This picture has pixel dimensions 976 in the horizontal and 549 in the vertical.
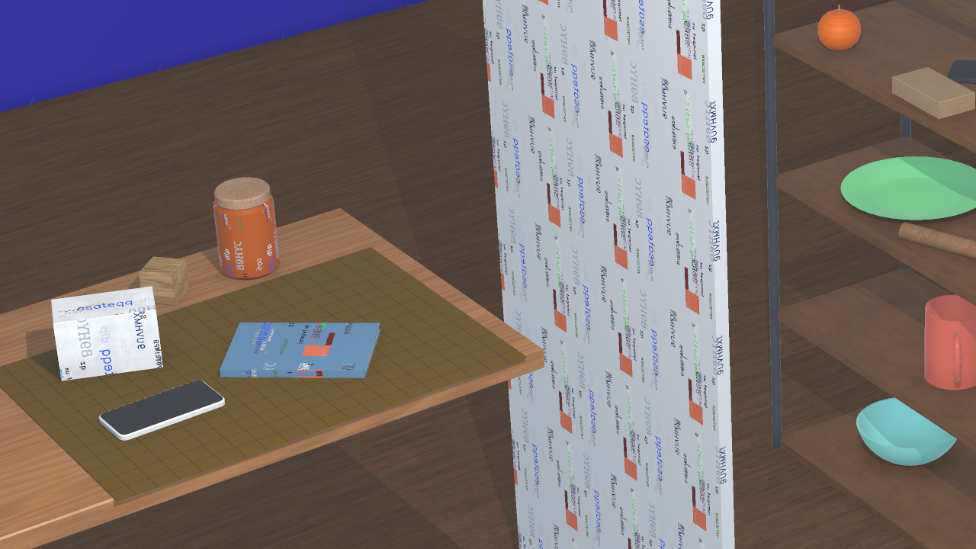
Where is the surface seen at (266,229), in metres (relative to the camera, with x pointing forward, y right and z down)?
(3.702, -0.287, -0.059)

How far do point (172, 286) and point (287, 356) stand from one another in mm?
236

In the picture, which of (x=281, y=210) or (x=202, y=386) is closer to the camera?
(x=202, y=386)

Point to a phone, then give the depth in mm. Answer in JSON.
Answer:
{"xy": [162, 410], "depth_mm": 3408}

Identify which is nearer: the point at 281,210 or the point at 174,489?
the point at 174,489

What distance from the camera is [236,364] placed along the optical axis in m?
3.494

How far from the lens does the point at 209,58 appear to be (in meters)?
6.240

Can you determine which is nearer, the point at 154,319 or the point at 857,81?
the point at 154,319

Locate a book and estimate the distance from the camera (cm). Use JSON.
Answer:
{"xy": [300, 350], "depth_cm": 351.8}

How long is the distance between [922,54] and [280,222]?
166.5cm

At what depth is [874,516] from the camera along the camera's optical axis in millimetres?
4401

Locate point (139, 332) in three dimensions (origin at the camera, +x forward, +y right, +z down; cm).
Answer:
(349.5, -42.6, 7.0)

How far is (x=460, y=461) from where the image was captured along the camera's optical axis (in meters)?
4.627

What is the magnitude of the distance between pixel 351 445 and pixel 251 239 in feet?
3.463

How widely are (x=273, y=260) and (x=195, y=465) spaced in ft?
1.611

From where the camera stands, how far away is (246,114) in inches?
234.23

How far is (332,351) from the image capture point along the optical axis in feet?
11.513

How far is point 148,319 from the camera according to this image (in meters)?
3.489

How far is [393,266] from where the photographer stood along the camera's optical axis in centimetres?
373.2
